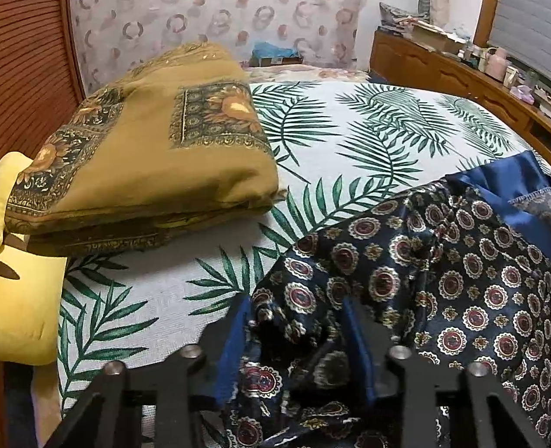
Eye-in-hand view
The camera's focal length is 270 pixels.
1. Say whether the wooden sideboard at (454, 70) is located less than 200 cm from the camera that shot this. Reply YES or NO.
YES
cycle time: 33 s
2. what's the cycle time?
33 s
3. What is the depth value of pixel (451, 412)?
~5.4 cm
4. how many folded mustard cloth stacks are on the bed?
just one
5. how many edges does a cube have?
12 edges
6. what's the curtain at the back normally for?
It's used to cover a window or opening for privacy and to block light.
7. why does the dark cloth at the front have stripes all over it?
It doesn't have stripes, it's covered in round medallion-like motifs.
